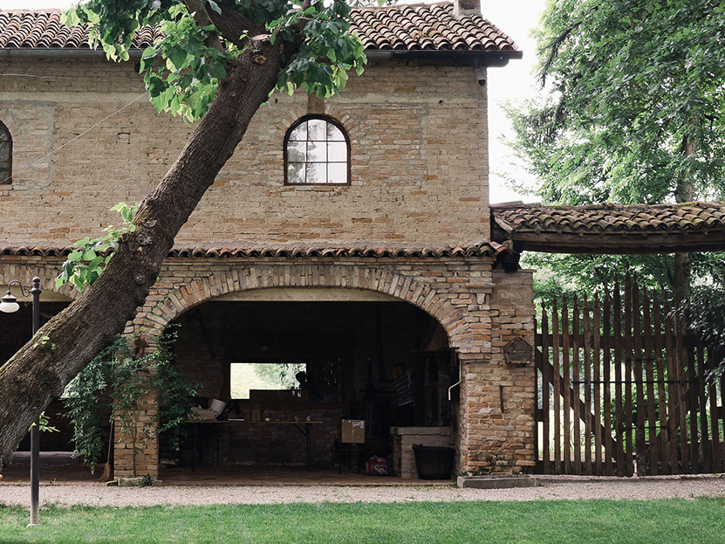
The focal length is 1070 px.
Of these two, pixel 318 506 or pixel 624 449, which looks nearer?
pixel 318 506

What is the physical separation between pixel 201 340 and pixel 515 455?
4.87 metres

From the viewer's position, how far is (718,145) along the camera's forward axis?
737 inches

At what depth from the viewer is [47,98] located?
472 inches

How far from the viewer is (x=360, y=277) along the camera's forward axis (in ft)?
39.6

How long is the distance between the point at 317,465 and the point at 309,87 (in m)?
8.05

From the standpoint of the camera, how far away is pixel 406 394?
14.3 m

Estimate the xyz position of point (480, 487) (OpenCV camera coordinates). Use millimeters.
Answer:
(1248, 2345, 12028)

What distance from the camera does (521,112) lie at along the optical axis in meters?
22.4

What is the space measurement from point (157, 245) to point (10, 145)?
5485 millimetres

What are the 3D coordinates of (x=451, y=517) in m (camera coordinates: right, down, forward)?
(0.71, 2.02, 9.05)

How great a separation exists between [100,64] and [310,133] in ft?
8.43

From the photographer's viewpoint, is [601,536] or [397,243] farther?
[397,243]

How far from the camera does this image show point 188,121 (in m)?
8.27

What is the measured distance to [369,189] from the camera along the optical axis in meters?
12.5

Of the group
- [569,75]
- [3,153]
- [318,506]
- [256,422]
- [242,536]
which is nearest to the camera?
[242,536]

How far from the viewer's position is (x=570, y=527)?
8.43 m

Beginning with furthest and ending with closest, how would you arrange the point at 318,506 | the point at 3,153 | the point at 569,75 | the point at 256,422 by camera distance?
1. the point at 569,75
2. the point at 256,422
3. the point at 3,153
4. the point at 318,506

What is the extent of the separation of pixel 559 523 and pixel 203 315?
733cm

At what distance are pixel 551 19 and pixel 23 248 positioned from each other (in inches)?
409

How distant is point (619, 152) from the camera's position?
18323 millimetres

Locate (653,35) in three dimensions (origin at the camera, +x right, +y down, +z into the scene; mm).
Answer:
(3573, -2964, 14219)

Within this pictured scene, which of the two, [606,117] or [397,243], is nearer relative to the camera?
[397,243]
